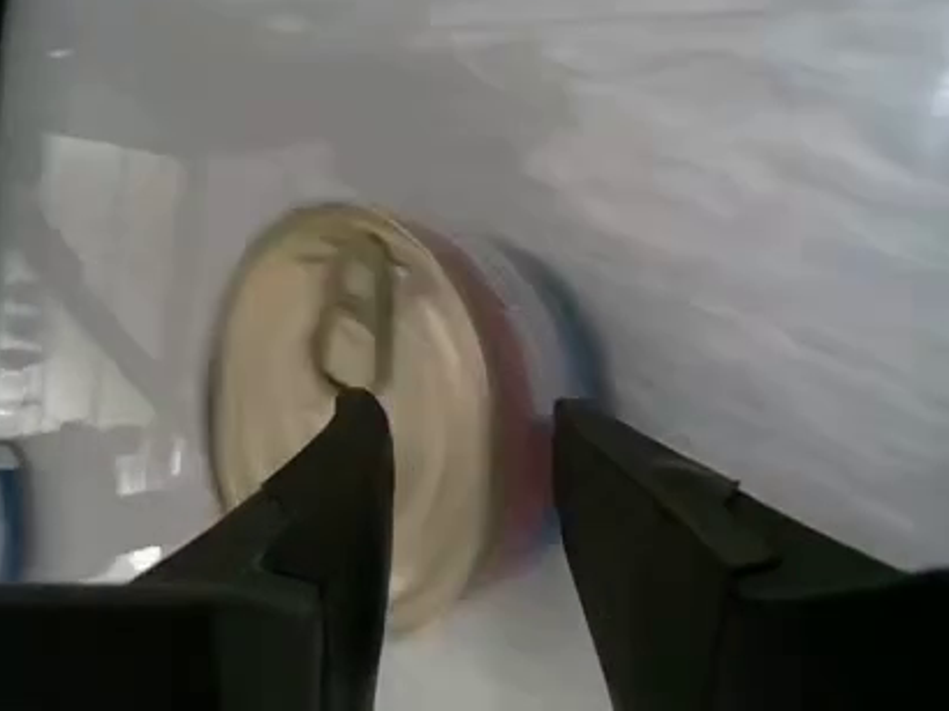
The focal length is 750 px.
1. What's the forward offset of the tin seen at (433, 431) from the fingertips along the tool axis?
I'd say 18mm.
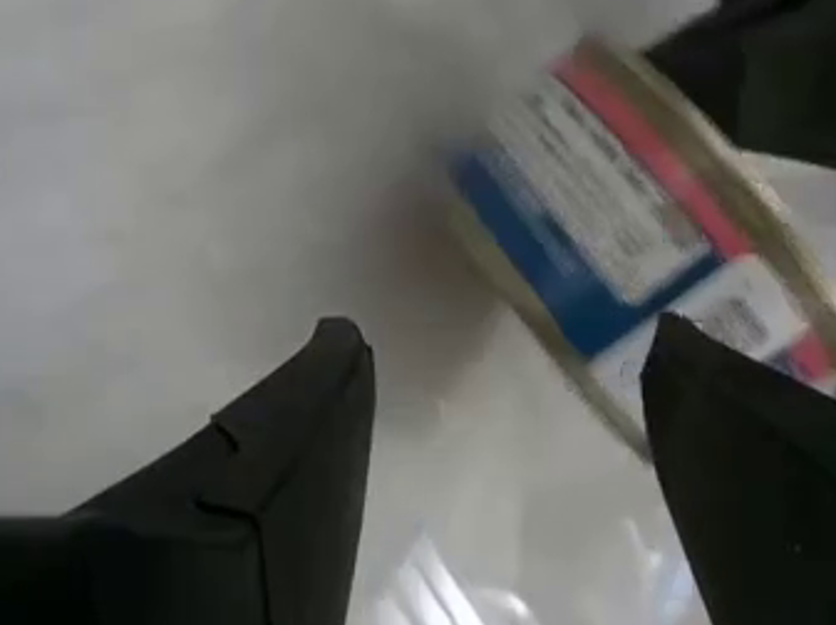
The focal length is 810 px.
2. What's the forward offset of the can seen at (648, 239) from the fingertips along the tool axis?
I'd say 35mm.
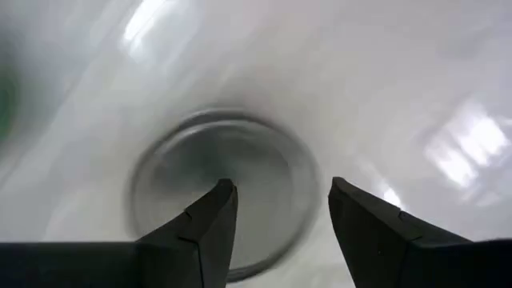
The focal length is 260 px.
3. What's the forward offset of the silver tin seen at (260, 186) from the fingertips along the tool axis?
I'd say 29mm.
